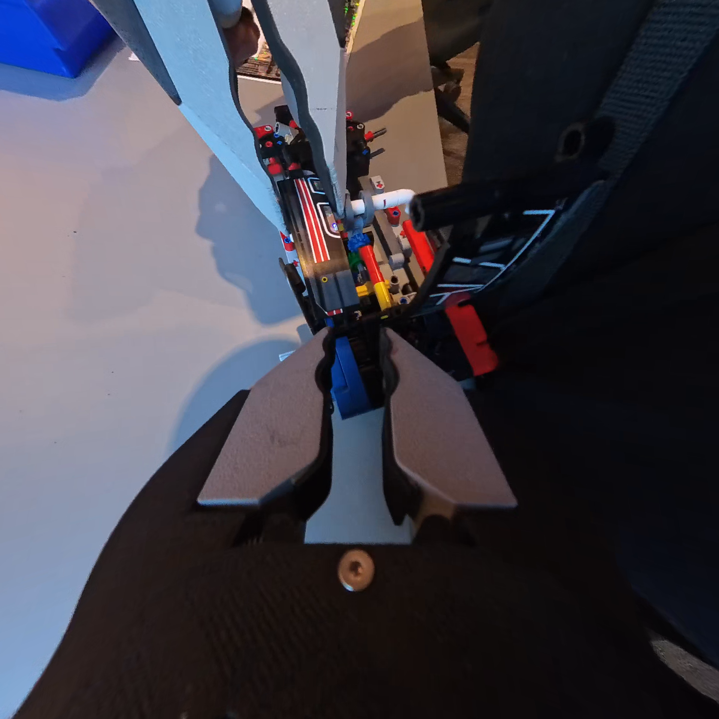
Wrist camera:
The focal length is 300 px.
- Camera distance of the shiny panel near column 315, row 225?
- approximately 0.153 meters
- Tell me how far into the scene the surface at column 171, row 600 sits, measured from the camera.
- approximately 0.046 meters
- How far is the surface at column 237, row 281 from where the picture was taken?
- approximately 0.219 meters
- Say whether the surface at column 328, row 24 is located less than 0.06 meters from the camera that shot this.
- no
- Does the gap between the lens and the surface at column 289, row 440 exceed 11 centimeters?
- no
